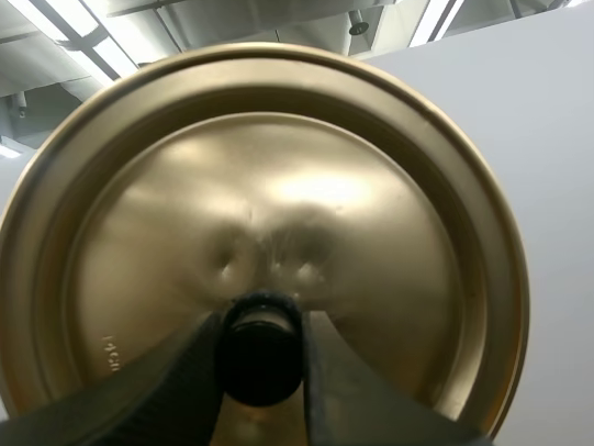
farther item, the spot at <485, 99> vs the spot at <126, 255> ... The spot at <485, 99>.
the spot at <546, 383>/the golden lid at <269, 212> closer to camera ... The golden lid at <269, 212>.
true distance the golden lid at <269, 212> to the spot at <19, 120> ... 441.5 cm.
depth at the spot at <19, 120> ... 374.3 cm.
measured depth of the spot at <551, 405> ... 44.9 cm.
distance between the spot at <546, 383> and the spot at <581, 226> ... 17.8 cm.
